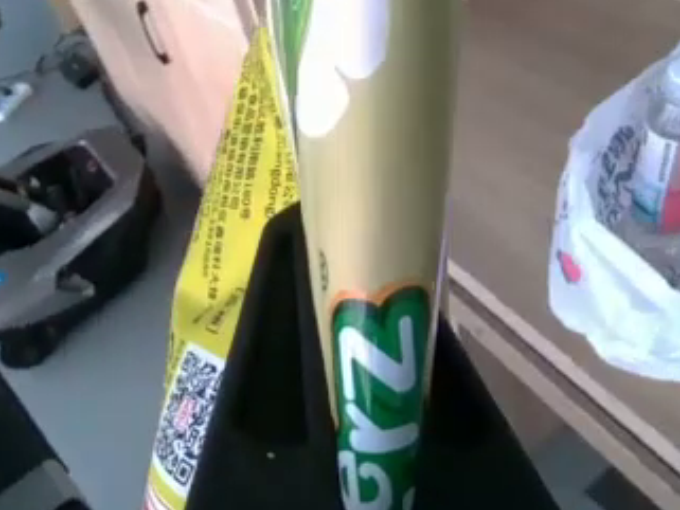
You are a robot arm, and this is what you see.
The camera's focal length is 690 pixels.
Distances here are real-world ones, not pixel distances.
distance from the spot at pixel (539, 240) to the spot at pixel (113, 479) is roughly 1.06 m
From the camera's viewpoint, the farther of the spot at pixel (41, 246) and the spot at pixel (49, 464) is the spot at pixel (41, 246).
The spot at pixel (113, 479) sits 1.38 m from the camera.
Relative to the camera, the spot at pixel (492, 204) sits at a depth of 0.76 m.
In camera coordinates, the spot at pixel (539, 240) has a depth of 0.71 m.
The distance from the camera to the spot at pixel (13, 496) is 0.55 m.
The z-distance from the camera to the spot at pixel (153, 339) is 1.57 m.
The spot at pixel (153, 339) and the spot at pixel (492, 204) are 1.05 m apart.
